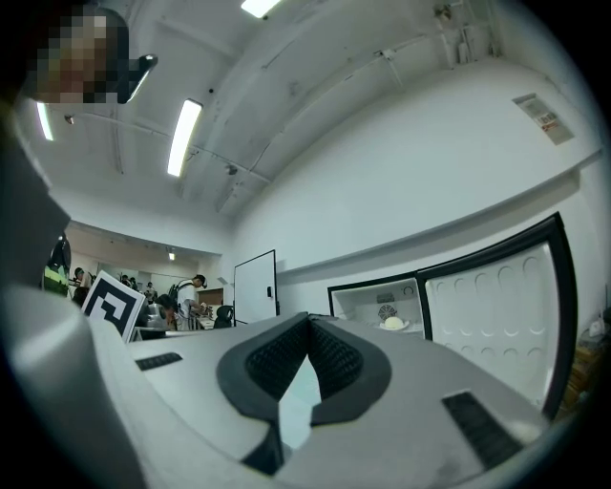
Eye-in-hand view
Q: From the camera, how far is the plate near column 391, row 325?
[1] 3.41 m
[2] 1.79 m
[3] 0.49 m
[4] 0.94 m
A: 3
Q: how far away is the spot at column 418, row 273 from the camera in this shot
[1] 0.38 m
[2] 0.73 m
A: 1
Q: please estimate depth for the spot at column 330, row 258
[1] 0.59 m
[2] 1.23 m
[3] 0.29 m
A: 2
